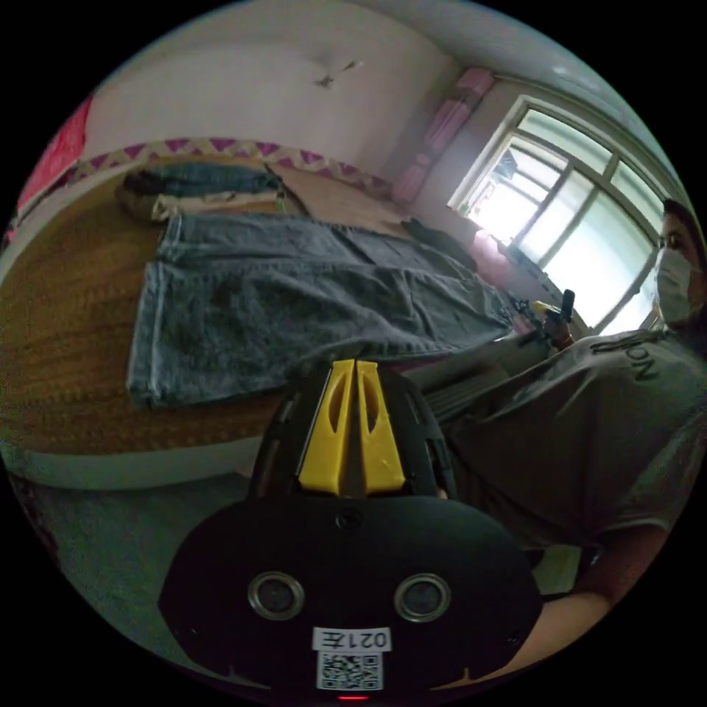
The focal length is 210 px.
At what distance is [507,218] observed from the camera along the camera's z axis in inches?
55.35

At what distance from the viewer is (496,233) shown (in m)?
1.543

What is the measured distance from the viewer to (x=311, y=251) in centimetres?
39.4

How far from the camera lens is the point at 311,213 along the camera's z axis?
1.950ft

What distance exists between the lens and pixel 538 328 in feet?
3.780

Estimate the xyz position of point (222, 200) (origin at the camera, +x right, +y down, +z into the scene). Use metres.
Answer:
(-0.323, -0.377, 0.345)

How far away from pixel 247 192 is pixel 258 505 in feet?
2.133

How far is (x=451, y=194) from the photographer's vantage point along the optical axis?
162.1 centimetres

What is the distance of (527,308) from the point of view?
1.211 metres

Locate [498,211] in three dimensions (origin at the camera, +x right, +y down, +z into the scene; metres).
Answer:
(1.387, -1.448, 1.456)

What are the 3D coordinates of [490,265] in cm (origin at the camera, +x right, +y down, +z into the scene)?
(99.0, -69.2, 126.7)

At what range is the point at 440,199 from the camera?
1720mm

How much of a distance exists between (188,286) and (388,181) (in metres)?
2.759

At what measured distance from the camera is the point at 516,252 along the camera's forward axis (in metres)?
1.381

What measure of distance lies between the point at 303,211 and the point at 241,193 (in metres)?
0.249
